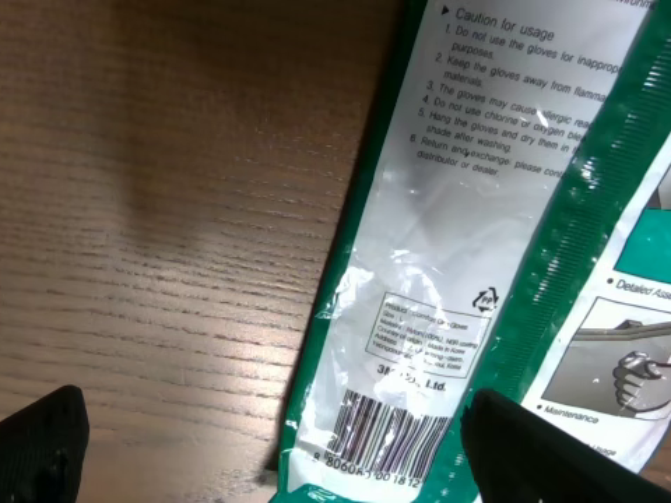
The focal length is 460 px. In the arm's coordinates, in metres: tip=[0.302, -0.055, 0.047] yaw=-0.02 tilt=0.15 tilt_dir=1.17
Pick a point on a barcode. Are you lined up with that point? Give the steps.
Barcode: at (386, 440)
Spot straight below the gripper: (261, 305)
Offset right in the image ~ 0.042 m
Offset up in the image ~ -0.045 m
Image right, in the arm's axes = (cos(yaw), sin(yaw)) = (cos(-0.02), sin(-0.02)) = (1.000, -0.020)
Image up, in the arm's axes = (-sin(yaw), cos(yaw)) = (0.020, 1.000)
Move = offset right * image right + offset up * image up = 0.042 * (1.000, -0.020) + (-0.045) * (0.020, 1.000) = (0.041, -0.046) m
Target = tip + move = (0.302, -0.055) + (0.041, -0.046) = (0.343, -0.101) m
Distance to move = sqrt(0.041**2 + (-0.046)**2) = 0.062 m
Lined up (within 0.02 m)? 0.062 >= 0.02, so no
